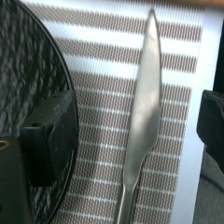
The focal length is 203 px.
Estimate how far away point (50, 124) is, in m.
0.08
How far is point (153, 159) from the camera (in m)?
0.15
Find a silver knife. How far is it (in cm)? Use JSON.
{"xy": [145, 106], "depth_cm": 14.6}
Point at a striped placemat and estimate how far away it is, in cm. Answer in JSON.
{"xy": [112, 51], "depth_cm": 14.9}
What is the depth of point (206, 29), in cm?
14.6
